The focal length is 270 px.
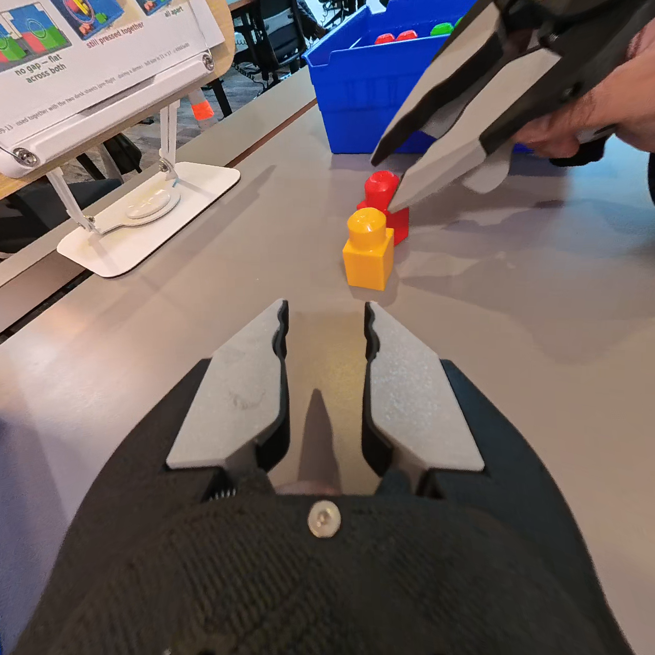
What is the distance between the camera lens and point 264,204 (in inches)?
13.17

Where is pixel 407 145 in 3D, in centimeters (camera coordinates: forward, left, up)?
(32.9, -9.6, 21.8)

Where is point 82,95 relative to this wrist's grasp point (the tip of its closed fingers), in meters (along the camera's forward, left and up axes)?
(0.065, 0.194, 0.170)

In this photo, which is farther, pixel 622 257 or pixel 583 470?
pixel 622 257

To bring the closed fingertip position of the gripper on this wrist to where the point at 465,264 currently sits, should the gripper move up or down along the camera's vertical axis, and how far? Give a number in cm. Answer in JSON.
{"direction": "up", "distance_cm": 3.7}

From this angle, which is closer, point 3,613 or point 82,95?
point 3,613

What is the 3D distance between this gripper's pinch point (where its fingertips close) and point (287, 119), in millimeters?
484

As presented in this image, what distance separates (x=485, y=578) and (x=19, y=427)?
0.317m

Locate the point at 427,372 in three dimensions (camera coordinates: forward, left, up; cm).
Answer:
(8.7, -3.2, -1.4)

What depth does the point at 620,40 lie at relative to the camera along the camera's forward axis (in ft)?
0.373

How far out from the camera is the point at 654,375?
15.4 cm

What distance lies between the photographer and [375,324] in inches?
4.37

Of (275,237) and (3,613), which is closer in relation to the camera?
(3,613)

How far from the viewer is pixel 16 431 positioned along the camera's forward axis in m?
0.213

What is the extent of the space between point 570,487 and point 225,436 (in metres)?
0.166

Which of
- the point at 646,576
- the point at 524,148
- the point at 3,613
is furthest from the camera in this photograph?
the point at 524,148

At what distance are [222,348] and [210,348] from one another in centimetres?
13.9

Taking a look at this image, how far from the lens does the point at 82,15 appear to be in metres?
0.211

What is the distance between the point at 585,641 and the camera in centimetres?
3.8

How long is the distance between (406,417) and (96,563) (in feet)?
0.224

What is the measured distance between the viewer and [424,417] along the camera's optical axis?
7.3 cm

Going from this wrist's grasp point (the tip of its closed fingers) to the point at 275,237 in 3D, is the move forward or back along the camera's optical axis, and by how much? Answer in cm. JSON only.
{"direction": "forward", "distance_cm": 14.1}

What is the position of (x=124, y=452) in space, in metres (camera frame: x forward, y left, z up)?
(0.064, 0.048, -0.029)

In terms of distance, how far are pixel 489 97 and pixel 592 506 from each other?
0.211 m

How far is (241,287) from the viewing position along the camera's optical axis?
25.9 centimetres

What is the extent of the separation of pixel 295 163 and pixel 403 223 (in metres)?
0.224

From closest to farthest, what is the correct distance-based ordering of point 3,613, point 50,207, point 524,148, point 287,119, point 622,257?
point 3,613 < point 622,257 < point 524,148 < point 287,119 < point 50,207
